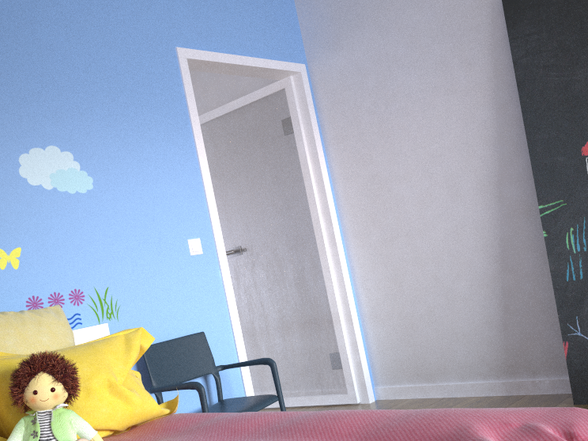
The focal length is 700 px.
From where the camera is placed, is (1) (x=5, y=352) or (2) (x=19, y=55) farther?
(2) (x=19, y=55)

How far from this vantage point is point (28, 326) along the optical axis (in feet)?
7.93

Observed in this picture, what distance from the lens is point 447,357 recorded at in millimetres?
3950

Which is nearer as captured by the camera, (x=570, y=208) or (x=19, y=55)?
(x=19, y=55)

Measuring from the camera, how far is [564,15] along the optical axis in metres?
3.37

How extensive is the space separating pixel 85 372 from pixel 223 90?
10.4 feet

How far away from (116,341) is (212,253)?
4.05 feet

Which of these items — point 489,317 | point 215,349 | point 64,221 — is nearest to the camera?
point 64,221

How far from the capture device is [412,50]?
397 cm

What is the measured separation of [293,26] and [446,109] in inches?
46.6

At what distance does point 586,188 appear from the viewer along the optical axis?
327 cm

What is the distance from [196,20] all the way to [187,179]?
36.0 inches

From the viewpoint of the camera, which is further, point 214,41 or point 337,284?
point 337,284

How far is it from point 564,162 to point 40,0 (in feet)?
8.20

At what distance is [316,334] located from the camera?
441cm

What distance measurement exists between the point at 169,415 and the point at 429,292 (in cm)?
206

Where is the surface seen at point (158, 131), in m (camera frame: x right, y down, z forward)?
(-0.67, -0.44, 3.45)

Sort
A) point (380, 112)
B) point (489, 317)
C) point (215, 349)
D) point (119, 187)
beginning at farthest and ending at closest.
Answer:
point (380, 112) → point (489, 317) → point (215, 349) → point (119, 187)

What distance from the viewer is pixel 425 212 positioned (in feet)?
13.1

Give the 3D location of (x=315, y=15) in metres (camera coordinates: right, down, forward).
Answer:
(0.13, -1.26, 4.39)

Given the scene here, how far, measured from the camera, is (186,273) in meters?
3.39

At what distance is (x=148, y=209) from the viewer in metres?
3.31

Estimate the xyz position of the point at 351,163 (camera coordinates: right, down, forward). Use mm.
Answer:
(346, -341, 4293)
